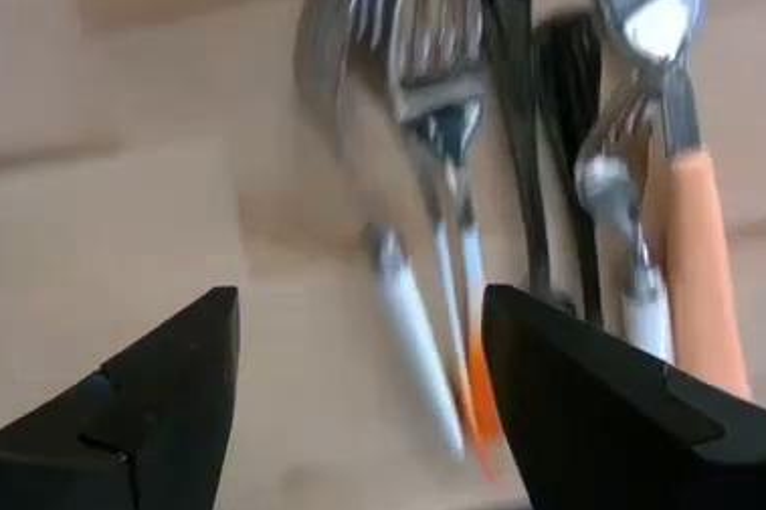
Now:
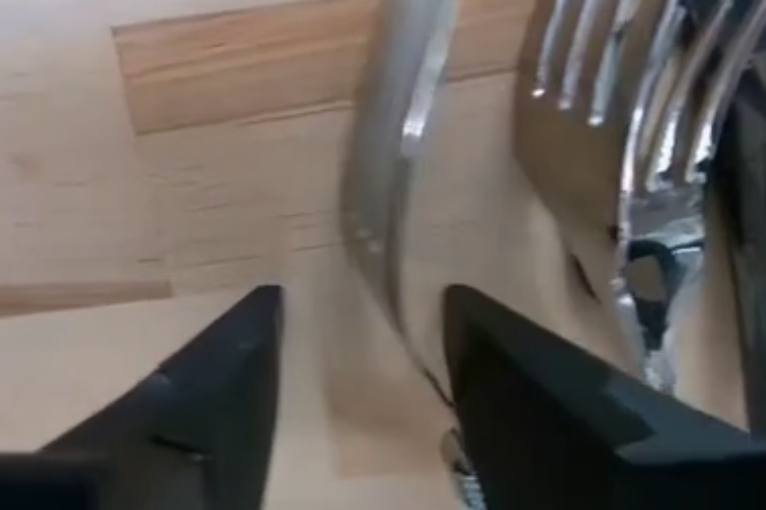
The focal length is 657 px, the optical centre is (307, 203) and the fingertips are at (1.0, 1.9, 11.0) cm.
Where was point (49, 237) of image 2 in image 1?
[26, 113]
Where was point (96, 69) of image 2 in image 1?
out of view
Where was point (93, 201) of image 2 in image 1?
[56, 83]
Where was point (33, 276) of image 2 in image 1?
[16, 142]
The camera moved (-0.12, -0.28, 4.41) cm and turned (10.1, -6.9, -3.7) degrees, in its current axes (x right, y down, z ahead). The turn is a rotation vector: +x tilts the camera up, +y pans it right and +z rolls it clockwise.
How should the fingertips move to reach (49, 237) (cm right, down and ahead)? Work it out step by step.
In image 1: (26, 113)
Lens distortion: small
With the camera's turn undone = (26, 113) rotated by (-10.1, 6.9, 3.7) degrees = (120, 216)
Disparity in x = 120 − 49 = 71 px
Pixels from centre = 120 − 307 = -187 px
Depth = (focal length × move right − pixels from centre × move ahead) ÷ disparity = (657 × (-0.12) − (-187) × 4.41) ÷ 71 = (-78.84 − (-824.67)) ÷ 71 = 745.83 ÷ 71 = 10.5 cm
Right of the camera = (x − centre x) × depth ÷ focal length = (49 − 307) × 10.5 ÷ 657 = -4.1 cm
Down from the camera = (y − centre y) × depth ÷ focal length = (237 − 203) × 10.5 ÷ 657 = 0.5 cm
From the fingertips = (right, down, depth) − fingertips = (-4.1, 0.5, 10.5) − (1.0, 1.9, 11.0) = (-5.1, -1.4, -0.5) cm
Between the fingers? no
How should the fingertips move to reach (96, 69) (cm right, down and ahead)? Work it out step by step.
In image 1: out of view, so can't triangulate
Estimated depth ≈ 9.4 cm
Right of the camera = (x − centre x) × depth ÷ focal length = (96 − 307) × 9.4 ÷ 657 = -3.0 cm
Down from the camera = (y − centre y) × depth ÷ focal length = (69 − 203) × 9.4 ÷ 657 = -1.9 cm
From the fingertips = (right, down, depth) − fingertips = (-3.0, -1.9, 9.4) − (1.0, 1.9, 11.0) = (-4.0, -3.8, -1.6) cm
Between the fingers? no
